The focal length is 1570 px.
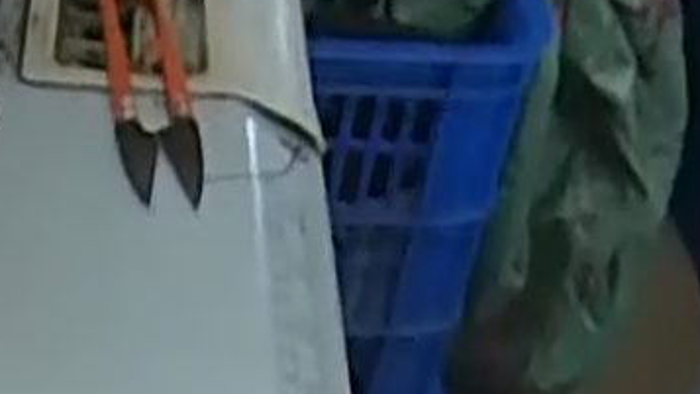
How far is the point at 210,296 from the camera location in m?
0.446

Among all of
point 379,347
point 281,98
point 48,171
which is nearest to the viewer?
point 48,171

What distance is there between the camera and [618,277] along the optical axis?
3.188 ft

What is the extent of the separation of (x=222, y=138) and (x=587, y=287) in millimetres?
493

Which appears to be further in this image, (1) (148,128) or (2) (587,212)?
(2) (587,212)

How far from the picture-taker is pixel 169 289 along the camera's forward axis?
440mm

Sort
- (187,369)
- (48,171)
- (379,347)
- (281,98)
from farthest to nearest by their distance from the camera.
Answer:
(379,347) → (281,98) → (48,171) → (187,369)

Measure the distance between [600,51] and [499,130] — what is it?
0.078 metres

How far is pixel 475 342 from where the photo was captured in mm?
956

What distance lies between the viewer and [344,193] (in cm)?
87.8

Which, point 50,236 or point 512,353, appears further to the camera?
point 512,353

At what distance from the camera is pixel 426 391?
0.938 m

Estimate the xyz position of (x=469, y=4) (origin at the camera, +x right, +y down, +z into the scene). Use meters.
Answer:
(0.065, -0.105, 0.867)

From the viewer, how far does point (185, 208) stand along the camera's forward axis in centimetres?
46.3

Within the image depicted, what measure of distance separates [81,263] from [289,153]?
0.317 feet

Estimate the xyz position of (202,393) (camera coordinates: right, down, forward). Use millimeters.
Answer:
(-39, 52, 419)

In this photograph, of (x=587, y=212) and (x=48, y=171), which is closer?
(x=48, y=171)

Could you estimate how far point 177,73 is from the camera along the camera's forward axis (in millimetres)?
513

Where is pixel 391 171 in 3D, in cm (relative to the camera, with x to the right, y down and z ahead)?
(2.2, -1.4, 86.4)

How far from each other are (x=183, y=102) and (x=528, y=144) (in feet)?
1.329

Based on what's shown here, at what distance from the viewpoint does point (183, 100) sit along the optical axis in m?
0.502

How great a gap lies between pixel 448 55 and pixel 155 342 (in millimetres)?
394

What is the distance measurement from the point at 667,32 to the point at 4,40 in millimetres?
555
